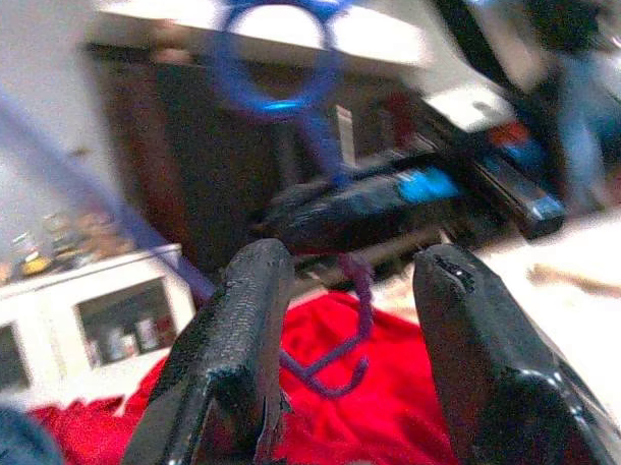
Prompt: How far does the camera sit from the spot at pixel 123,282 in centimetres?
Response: 106.1 centimeters

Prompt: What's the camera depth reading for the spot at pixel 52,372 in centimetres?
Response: 94.7 centimeters

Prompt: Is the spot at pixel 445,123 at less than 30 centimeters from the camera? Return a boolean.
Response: true

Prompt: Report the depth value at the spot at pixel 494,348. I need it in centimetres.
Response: 6.2 centimeters

